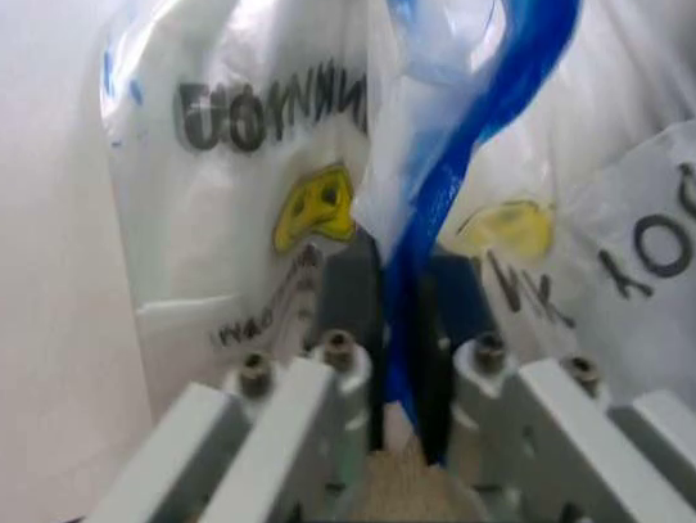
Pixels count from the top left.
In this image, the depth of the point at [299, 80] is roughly 298 millimetres.
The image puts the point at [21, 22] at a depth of 246 millimetres.
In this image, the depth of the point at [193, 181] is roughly 287 millimetres.
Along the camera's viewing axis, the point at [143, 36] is 248 millimetres out.
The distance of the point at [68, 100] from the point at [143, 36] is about 72 millimetres.
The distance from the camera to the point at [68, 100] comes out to 276 millimetres.
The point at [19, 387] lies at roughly 360 millimetres from the camera.
